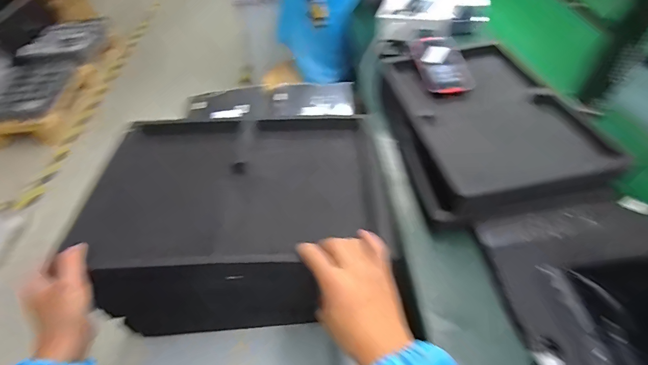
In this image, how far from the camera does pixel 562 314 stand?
45.0 cm

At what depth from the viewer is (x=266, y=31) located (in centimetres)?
185.7

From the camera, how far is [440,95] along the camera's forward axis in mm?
735

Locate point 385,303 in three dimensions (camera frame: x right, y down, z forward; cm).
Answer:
(6.5, 12.7, 37.2)

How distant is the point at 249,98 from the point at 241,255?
1.621 ft

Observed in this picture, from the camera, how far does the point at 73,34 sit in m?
2.076

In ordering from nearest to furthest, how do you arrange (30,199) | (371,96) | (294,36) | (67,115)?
(371,96) < (294,36) < (30,199) < (67,115)

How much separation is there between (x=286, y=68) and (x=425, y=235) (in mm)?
1171

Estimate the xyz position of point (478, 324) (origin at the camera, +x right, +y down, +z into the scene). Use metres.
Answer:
(0.214, 0.196, 0.491)

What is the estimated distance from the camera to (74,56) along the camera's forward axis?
204.0cm

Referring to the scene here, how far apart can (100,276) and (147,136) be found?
25.7cm

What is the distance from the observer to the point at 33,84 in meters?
1.853

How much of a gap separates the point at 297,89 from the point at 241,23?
1.196 meters

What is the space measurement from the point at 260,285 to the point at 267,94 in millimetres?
522

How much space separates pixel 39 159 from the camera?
5.362 ft

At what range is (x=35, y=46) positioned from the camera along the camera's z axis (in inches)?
75.07

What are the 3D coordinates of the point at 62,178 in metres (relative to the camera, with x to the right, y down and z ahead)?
(-1.227, -0.020, 1.664)

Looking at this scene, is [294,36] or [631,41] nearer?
[631,41]

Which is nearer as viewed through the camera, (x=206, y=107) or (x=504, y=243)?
(x=504, y=243)

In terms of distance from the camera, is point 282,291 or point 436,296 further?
point 436,296

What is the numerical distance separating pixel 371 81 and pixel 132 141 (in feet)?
1.648

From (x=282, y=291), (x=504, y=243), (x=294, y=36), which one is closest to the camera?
(x=282, y=291)

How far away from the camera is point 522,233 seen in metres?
0.526
